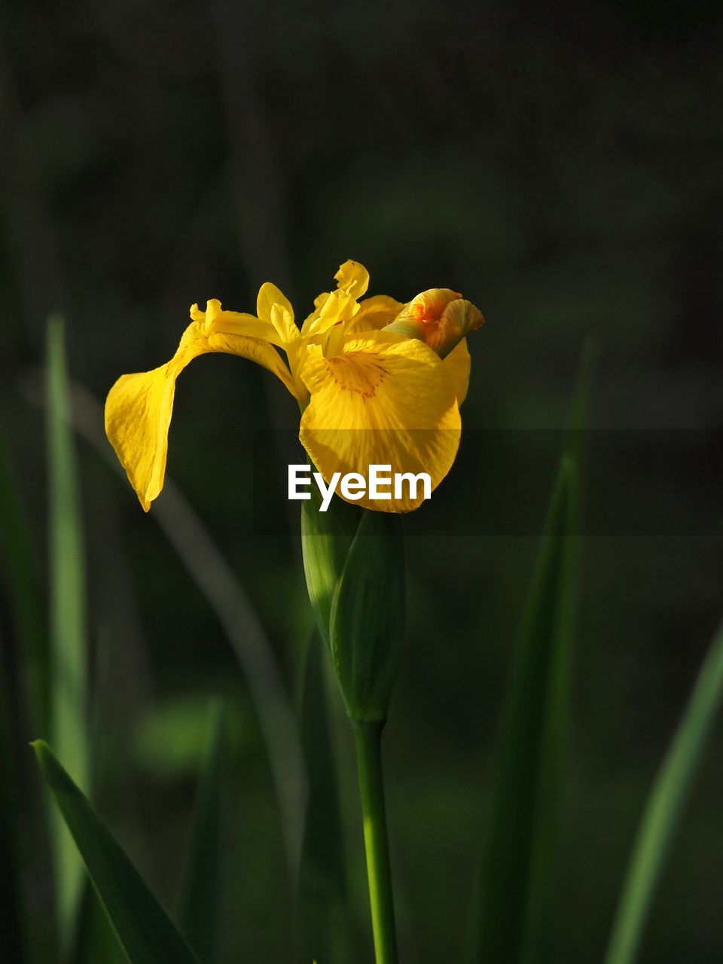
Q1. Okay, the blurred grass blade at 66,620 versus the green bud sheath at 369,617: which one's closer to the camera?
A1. the green bud sheath

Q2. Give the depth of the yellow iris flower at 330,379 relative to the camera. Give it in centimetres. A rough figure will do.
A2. roughly 34 centimetres

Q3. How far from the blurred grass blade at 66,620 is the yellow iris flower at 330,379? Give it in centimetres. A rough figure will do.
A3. roughly 16 centimetres

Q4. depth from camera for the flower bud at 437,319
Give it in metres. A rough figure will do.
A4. roughly 0.35 metres

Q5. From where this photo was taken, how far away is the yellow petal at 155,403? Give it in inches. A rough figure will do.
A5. roughly 14 inches

